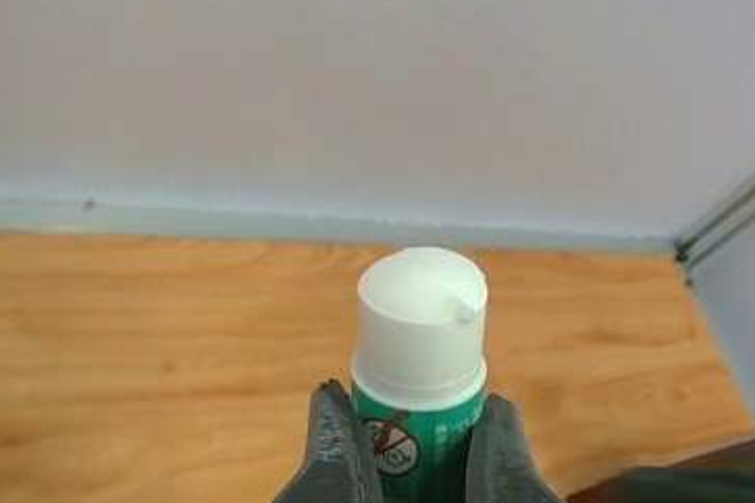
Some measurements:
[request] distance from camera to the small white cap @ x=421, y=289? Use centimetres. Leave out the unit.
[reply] 12.2
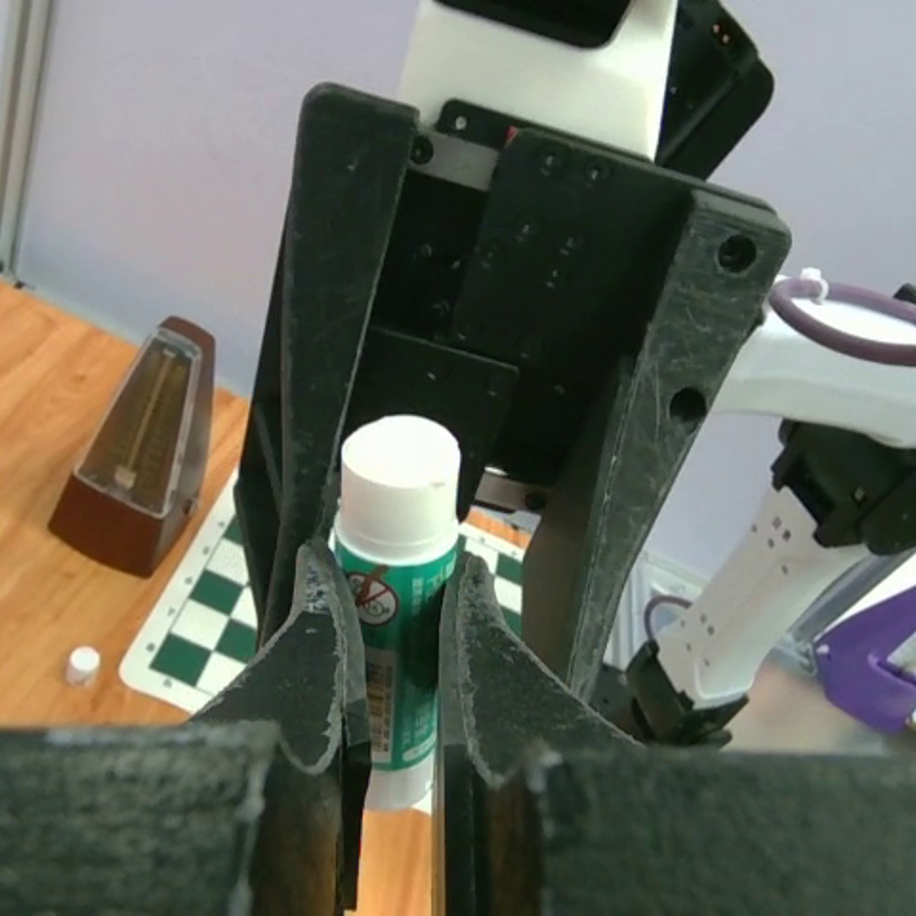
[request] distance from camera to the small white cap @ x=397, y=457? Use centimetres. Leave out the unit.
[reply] 11.9
